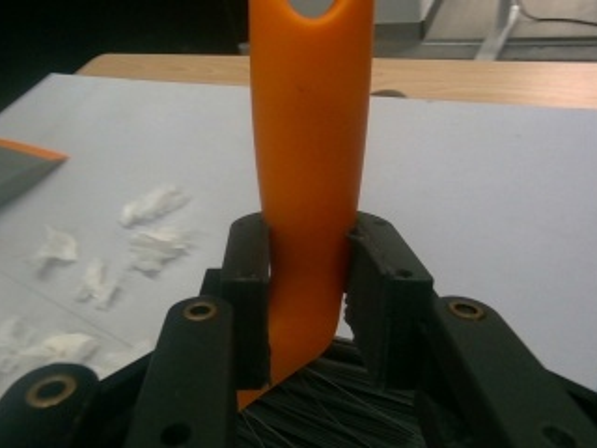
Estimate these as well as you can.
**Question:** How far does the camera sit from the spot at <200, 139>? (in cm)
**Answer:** 40.8 centimeters

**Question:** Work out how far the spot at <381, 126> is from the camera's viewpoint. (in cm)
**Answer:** 35.8 centimeters

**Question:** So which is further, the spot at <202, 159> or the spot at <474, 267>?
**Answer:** the spot at <202, 159>

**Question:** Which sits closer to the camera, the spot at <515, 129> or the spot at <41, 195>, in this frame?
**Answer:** the spot at <515, 129>

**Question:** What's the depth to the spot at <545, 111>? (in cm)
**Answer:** 32.7 centimeters

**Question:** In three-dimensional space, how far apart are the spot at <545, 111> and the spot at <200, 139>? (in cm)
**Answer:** 30.3 centimeters

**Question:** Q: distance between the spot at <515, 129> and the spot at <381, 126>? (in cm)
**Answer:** 10.2 centimeters

